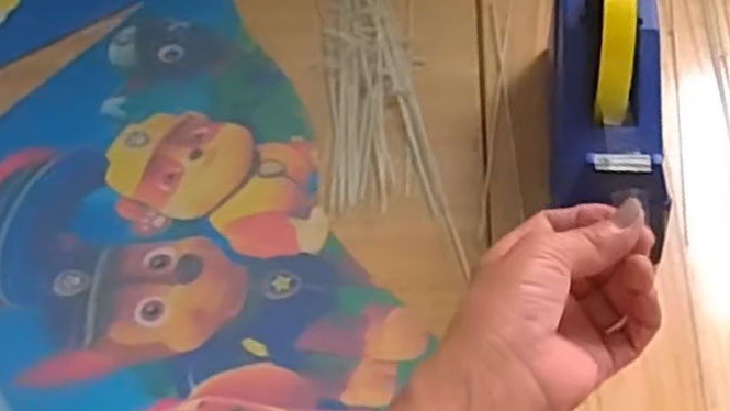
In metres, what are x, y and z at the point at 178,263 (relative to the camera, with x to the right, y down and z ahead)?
(-0.115, 0.038, 0.592)

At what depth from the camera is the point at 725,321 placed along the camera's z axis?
0.511 m

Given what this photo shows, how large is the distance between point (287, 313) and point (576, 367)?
24.6 cm

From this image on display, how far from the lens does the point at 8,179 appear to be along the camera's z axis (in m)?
0.651

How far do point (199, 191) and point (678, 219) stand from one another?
32.5 cm

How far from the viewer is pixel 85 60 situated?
711 millimetres

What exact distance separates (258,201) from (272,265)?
0.176 feet

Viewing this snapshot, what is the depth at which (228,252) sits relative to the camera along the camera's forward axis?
1.948 feet

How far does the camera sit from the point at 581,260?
1.255ft

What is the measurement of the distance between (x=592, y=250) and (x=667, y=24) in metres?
0.351

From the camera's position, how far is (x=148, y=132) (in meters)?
0.662

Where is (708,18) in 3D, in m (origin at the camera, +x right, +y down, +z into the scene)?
(0.271, -0.150, 0.659)

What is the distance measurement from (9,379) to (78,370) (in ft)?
0.123

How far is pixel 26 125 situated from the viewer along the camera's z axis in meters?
0.679

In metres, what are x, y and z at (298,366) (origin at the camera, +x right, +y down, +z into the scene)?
(-0.038, 0.097, 0.537)

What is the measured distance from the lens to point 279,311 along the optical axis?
562 millimetres

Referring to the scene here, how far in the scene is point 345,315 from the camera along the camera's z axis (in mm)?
554

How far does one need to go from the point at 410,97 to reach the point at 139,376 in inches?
10.34
